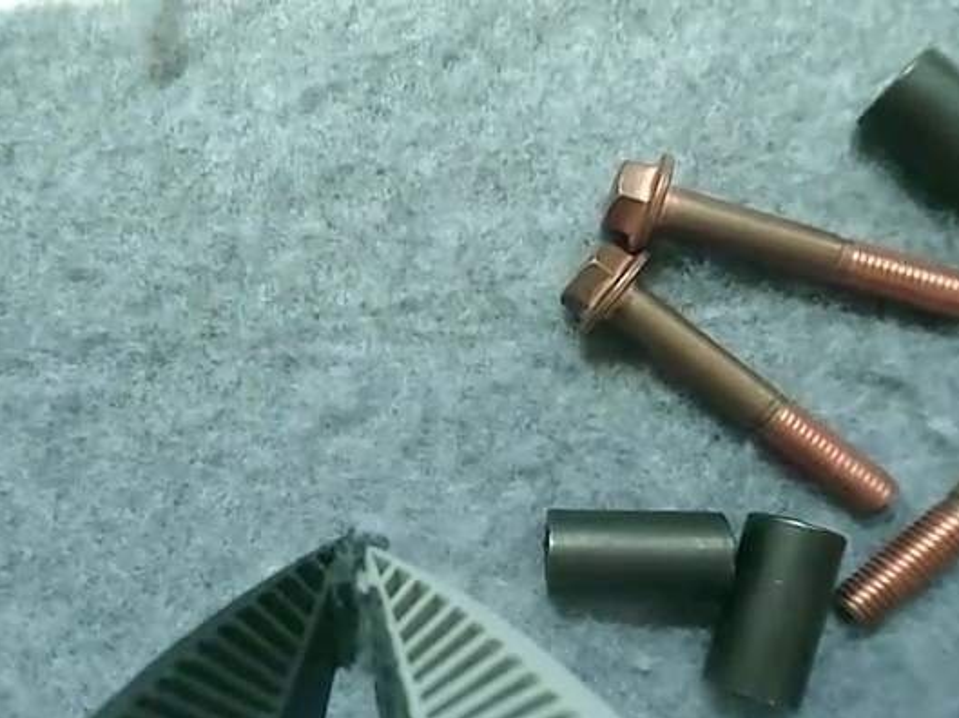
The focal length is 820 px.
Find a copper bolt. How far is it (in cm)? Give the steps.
Location: (648, 203)
Opposite edges: (609, 194), (919, 259)
Span in pixels = √((919 - 609)² + (259 - 194)²) = 317 px
Physical span ≈ 6.2 cm
Depth = focal length · physical span / span in pixels = 820 · 6.2 / 317 = 16.0 cm
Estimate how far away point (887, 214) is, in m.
0.170
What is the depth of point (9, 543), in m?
0.187
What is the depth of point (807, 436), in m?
0.160
